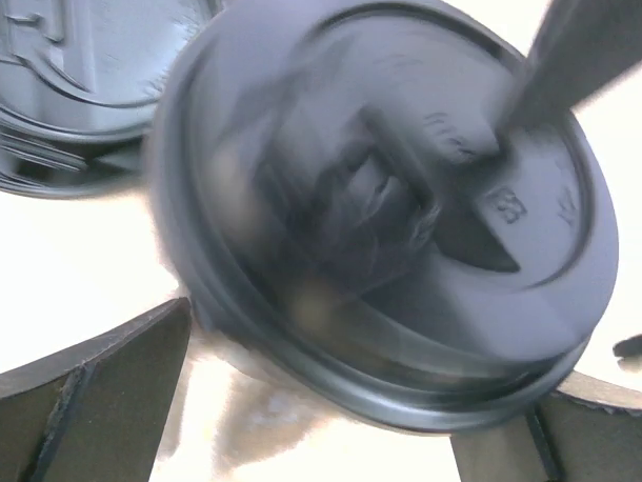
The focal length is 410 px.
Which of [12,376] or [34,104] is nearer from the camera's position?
[12,376]

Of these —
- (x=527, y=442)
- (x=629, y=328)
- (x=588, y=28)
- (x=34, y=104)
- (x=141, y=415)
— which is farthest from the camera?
(x=629, y=328)

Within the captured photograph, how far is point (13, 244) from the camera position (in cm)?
13.9

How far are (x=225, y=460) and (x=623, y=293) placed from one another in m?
0.21

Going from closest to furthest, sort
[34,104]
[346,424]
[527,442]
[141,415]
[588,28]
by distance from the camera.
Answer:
[588,28] → [527,442] → [141,415] → [34,104] → [346,424]

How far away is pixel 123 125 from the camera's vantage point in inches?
5.35

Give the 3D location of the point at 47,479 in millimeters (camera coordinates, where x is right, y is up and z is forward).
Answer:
(-50, -44, 75)

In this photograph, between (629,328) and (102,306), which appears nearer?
(102,306)

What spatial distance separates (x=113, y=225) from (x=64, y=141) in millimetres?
32

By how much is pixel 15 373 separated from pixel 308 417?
103mm

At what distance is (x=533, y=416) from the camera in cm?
7.4

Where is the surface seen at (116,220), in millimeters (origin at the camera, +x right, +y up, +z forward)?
(-74, 7, 149)

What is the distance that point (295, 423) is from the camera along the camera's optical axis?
0.515 feet

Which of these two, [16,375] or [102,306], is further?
[102,306]

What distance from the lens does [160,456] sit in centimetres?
14.3

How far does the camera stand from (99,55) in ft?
0.44

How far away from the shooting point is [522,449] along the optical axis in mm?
78

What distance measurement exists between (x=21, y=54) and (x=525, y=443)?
17.4 cm

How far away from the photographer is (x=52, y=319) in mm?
139

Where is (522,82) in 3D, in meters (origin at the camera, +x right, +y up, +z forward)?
(0.032, 0.025, 0.064)

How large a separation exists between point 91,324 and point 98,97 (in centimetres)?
7.7

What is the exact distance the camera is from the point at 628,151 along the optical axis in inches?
8.97

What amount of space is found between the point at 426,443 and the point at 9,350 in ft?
0.52
